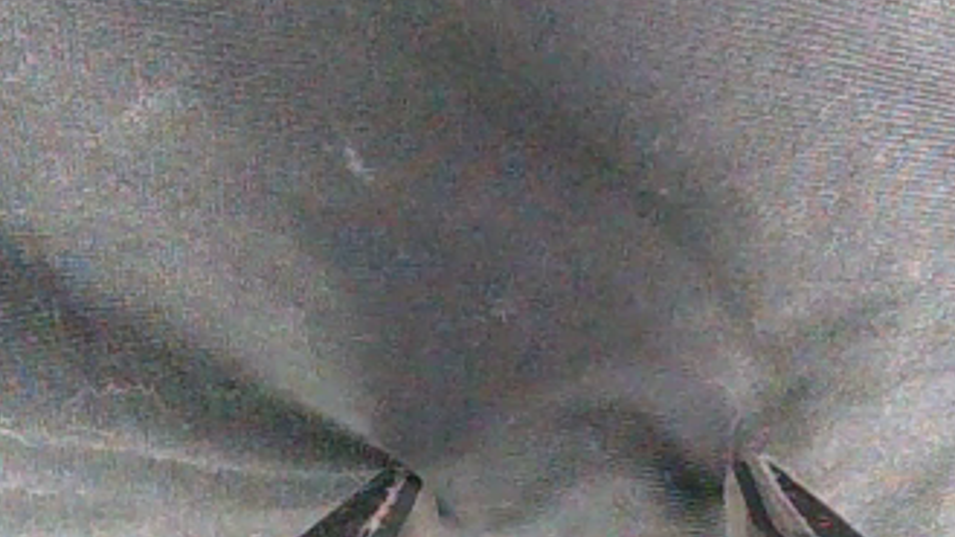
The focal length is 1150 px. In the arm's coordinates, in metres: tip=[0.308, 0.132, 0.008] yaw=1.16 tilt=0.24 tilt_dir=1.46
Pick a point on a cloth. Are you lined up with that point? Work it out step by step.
Cloth: at (222, 71)
Going straight down, the gripper lands at: (572, 474)
Offset right in the image ~ -0.030 m
Offset up in the image ~ 0.067 m
Image right, in the arm's axes = (cos(yaw), sin(yaw)) = (cos(1.16), sin(1.16)) = (0.399, 0.917)
Image up, in the arm's axes = (-sin(yaw), cos(yaw)) = (-0.917, 0.399)
Move = offset right * image right + offset up * image up = -0.030 * (0.399, 0.917) + 0.067 * (-0.917, 0.399) = (-0.073, -0.001) m
New position = tip + move = (0.308, 0.132) + (-0.073, -0.001) = (0.235, 0.131) m
Length of the move = sqrt((-0.073)**2 + (-0.001)**2) = 0.073 m
Lined up (within 0.02 m)? 0.073 >= 0.02, so no
